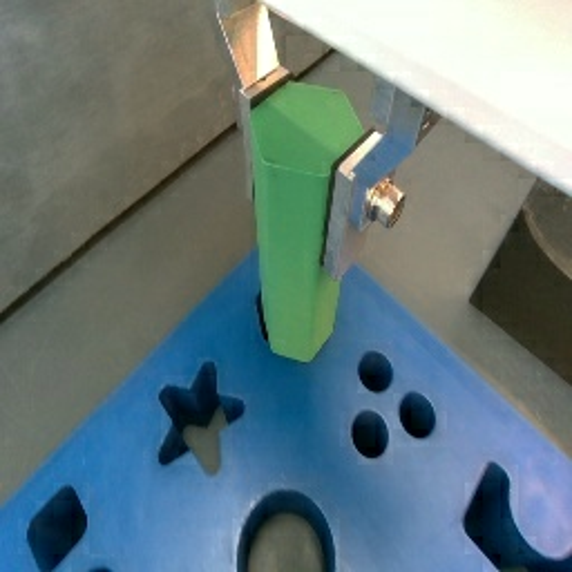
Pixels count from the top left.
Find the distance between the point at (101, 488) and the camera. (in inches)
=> I'd estimate 6.6 inches.
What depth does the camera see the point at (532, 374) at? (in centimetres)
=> 24.2 centimetres or so.
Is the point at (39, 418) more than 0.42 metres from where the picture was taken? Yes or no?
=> No.
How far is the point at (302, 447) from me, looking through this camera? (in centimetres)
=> 17.4 centimetres.
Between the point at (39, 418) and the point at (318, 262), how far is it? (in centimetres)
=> About 21.3 centimetres apart.
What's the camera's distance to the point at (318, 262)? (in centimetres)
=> Its depth is about 14.0 centimetres.
